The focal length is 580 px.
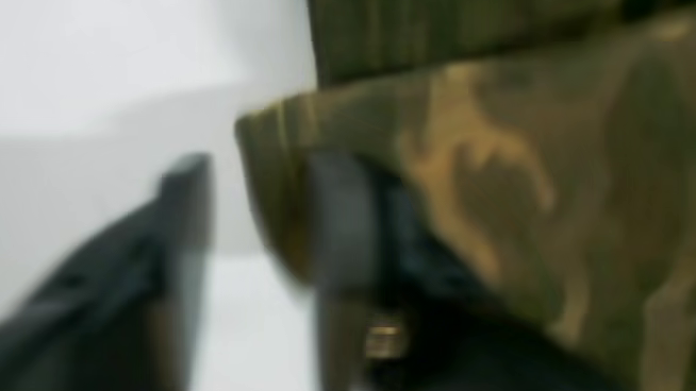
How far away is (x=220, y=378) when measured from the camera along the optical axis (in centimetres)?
19.8

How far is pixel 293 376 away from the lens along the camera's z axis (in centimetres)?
18.9

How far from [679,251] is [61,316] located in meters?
0.14

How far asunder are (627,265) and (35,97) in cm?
17.5

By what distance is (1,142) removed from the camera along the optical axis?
18.7cm

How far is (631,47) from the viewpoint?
138 millimetres

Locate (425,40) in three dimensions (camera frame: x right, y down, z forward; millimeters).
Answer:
(18, -37, 145)

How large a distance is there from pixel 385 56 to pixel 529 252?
0.193 feet

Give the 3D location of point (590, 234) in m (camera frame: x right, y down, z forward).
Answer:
(0.056, 0.009, 0.143)

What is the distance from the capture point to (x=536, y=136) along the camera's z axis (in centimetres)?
14.5

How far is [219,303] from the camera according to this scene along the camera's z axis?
0.19m

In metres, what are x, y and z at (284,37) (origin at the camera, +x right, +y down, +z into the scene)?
(-0.017, -0.041, 0.152)

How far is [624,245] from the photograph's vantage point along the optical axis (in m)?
0.14

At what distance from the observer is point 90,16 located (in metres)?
0.16

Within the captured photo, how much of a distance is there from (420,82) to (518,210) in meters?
0.04

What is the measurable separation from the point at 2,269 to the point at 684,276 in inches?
8.60

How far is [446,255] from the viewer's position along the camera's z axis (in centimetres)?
8.7
